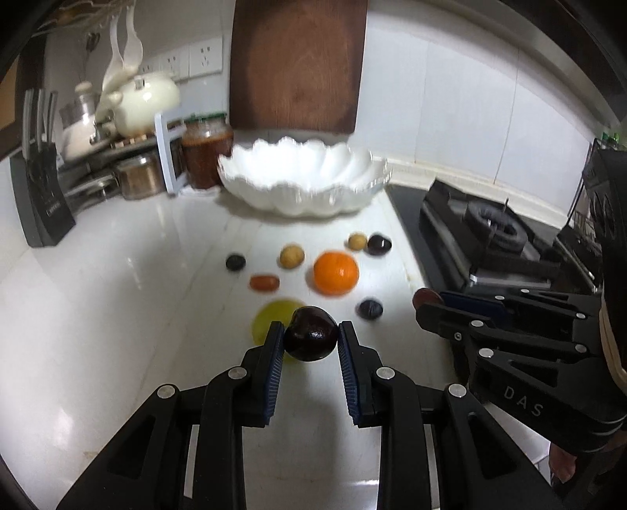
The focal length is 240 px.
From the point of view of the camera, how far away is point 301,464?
11.8 cm

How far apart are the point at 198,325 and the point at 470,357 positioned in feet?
0.682

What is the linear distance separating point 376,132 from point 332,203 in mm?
297

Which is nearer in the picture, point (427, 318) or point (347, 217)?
point (427, 318)

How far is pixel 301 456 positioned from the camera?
0.404 ft

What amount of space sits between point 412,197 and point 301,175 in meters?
0.223

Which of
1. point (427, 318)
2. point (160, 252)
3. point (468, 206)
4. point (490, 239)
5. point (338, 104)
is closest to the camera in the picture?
point (427, 318)

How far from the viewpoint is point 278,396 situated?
0.157 meters

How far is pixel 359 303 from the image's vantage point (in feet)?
0.749

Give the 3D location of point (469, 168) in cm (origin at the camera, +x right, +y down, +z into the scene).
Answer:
(40.0, -24.6, 47.5)

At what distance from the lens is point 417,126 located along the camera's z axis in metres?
0.433

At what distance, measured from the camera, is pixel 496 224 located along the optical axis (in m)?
0.289

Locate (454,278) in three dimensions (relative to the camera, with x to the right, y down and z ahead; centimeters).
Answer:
(17.5, 1.4, 25.6)

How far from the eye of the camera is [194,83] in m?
0.387

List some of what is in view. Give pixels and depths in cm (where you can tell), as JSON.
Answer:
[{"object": "white counter", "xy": [118, 294], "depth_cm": 21.3}, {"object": "glazed white scalloped bowl", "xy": [302, 184]}, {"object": "dark round fruit", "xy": [312, 334], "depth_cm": 11.3}, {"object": "matt wooden board", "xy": [298, 63], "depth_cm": 34.6}]

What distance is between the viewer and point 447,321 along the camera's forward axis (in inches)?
4.79

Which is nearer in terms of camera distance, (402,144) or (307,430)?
(307,430)

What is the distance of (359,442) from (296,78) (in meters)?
0.548
